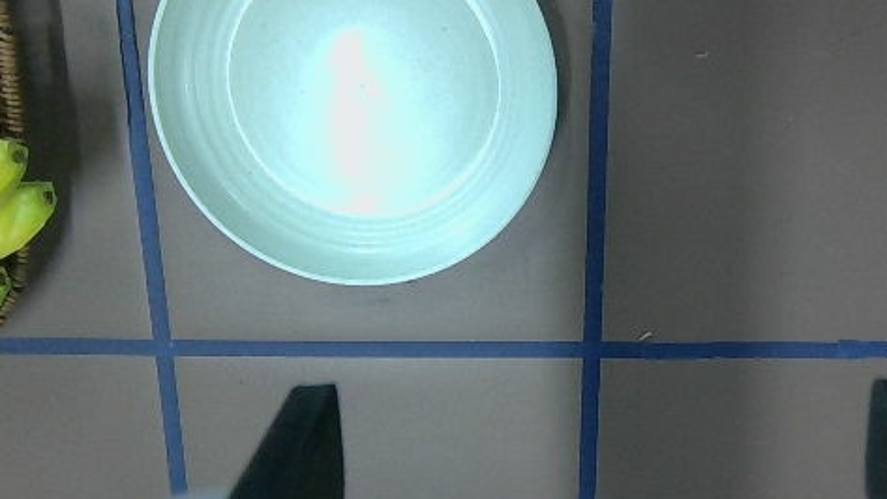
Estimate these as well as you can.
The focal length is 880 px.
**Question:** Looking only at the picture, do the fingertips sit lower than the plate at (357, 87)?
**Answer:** Yes.

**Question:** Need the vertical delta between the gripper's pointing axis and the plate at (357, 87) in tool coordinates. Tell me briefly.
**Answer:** Go 1.1 inches up.

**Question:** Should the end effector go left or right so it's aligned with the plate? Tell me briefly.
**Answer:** The answer is left.

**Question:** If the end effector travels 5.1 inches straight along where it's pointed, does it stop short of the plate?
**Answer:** Yes

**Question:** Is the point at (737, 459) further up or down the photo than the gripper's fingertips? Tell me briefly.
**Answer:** The point at (737, 459) is further down in the photo.

